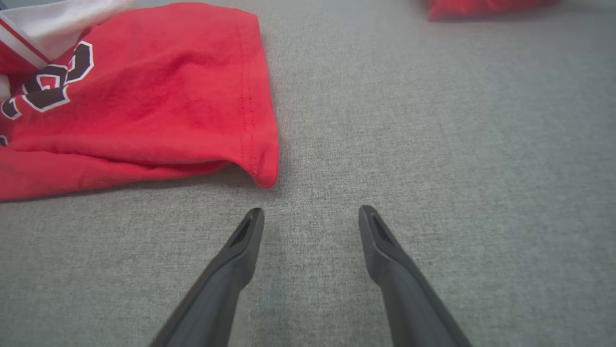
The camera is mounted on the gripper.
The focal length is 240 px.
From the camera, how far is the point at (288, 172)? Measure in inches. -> 4.8
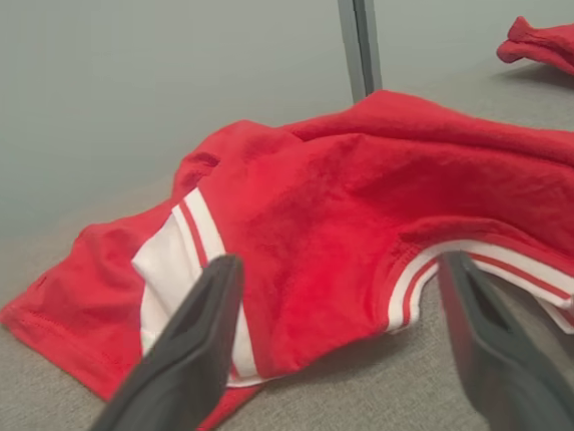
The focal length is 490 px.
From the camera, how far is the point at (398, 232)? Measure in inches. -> 9.9
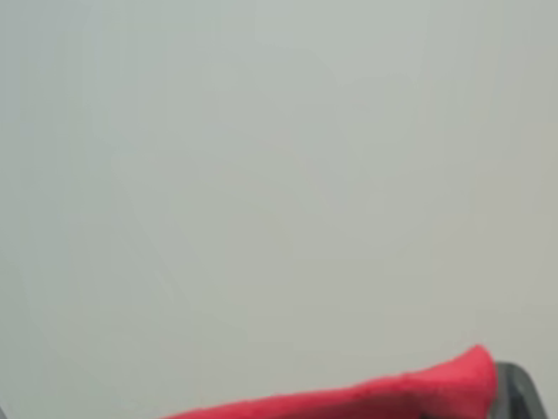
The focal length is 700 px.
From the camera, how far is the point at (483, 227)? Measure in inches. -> 27.9
